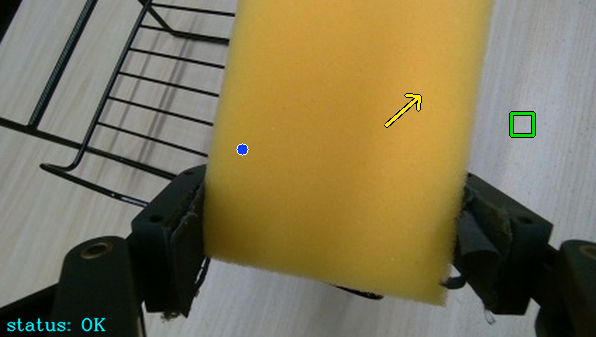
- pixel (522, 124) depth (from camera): 172 millimetres.
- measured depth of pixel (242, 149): 81 millimetres.
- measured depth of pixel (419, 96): 75 millimetres.
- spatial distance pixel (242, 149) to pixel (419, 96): 47 millimetres.
